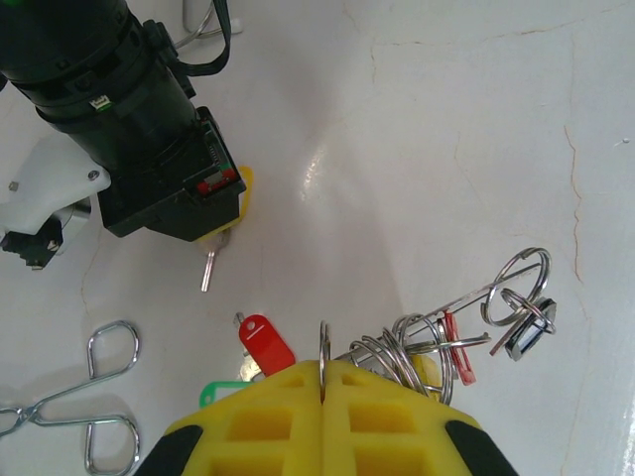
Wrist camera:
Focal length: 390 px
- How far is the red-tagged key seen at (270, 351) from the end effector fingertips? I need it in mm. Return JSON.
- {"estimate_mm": 167}
